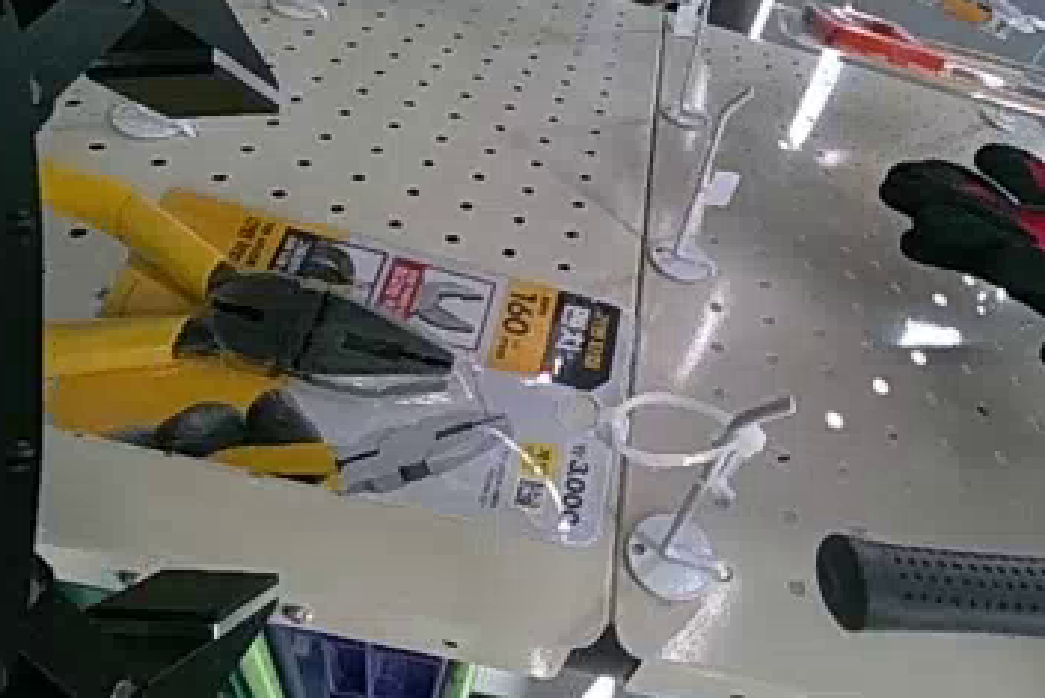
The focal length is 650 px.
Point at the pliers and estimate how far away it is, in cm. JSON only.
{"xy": [298, 331], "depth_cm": 15.4}
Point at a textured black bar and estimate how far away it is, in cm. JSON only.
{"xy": [895, 586], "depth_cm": 15.6}
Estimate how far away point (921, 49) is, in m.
0.399
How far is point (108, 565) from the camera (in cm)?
19.5
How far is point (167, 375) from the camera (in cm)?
15.1
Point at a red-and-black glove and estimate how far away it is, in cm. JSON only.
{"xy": [1010, 230], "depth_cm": 28.5}
